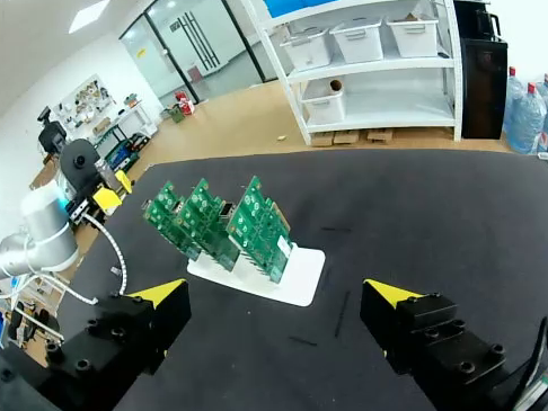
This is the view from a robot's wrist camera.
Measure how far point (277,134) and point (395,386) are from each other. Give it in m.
2.07 m
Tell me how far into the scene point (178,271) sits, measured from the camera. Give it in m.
0.40 m
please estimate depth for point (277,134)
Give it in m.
2.06 m
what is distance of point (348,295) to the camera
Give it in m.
0.26 m
